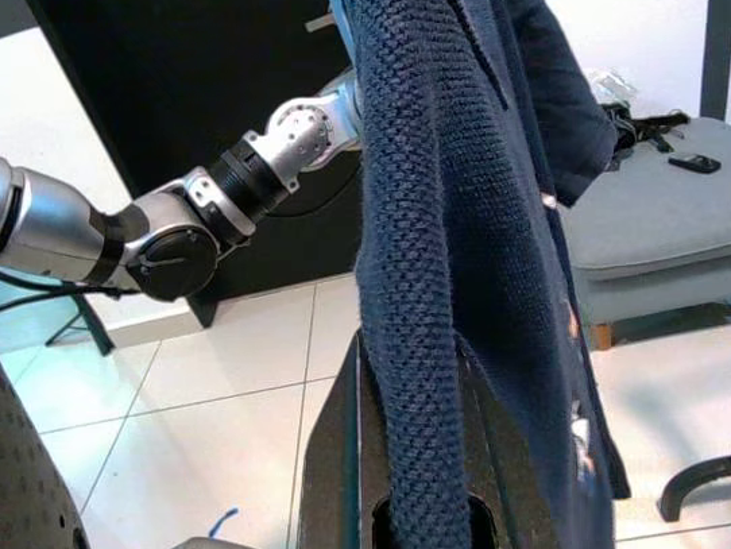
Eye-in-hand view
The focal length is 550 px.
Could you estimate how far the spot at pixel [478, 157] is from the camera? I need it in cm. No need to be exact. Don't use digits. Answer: Nine centimetres
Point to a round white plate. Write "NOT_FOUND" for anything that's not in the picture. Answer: NOT_FOUND
